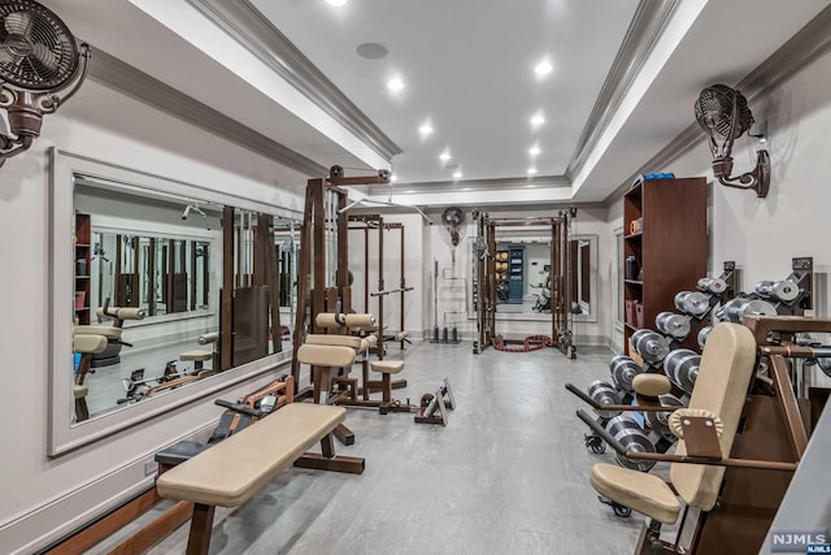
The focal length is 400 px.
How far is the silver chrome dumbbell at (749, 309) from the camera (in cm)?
218.0
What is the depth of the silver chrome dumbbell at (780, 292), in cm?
213.7
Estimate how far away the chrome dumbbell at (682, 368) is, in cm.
249.9
